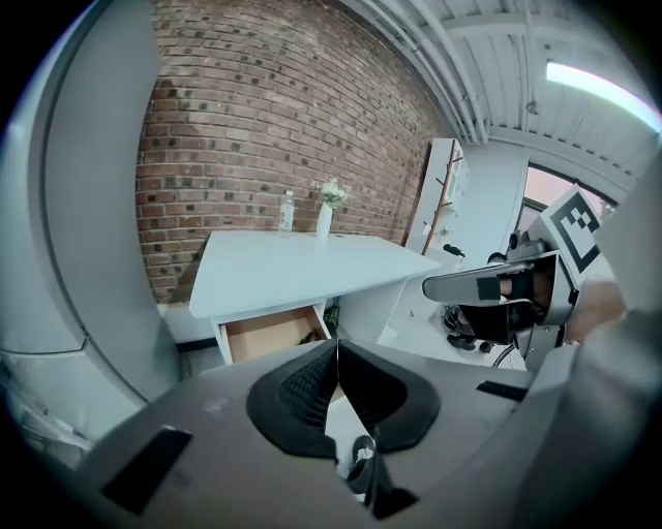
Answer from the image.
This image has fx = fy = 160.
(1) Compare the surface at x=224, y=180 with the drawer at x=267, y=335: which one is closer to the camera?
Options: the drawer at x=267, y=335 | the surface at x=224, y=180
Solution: the drawer at x=267, y=335
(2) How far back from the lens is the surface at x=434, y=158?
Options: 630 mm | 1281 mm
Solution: 1281 mm
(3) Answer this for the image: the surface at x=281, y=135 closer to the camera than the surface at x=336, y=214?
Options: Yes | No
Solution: Yes
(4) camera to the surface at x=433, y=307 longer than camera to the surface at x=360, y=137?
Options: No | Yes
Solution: Yes
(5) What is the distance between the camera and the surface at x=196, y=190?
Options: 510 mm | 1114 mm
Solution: 510 mm
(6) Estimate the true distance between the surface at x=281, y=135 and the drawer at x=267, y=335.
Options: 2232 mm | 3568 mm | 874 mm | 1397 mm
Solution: 874 mm
